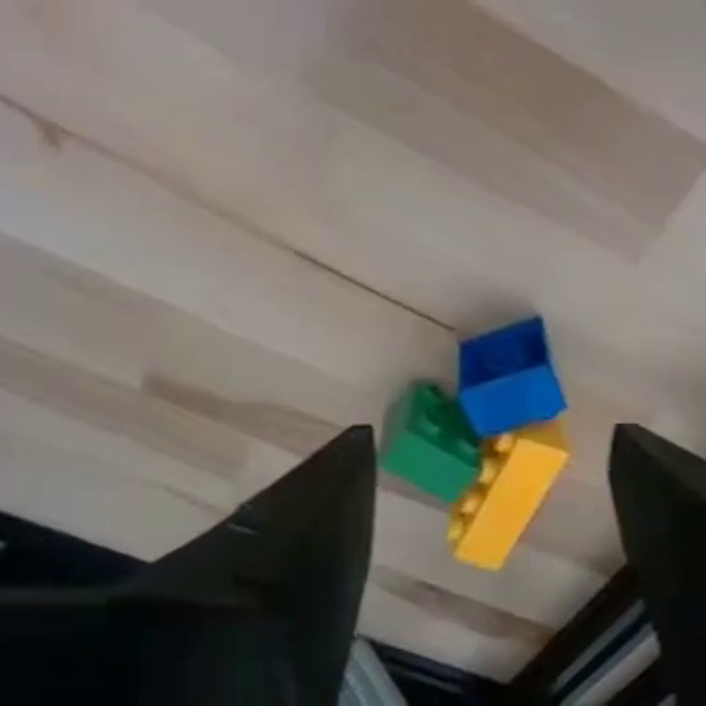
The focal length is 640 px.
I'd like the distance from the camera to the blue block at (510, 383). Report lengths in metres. 0.204 metres
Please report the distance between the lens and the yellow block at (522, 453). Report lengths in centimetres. 21.7 centimetres
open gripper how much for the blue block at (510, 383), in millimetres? 31 millimetres
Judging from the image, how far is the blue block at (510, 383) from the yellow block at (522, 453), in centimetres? 2.9 centimetres
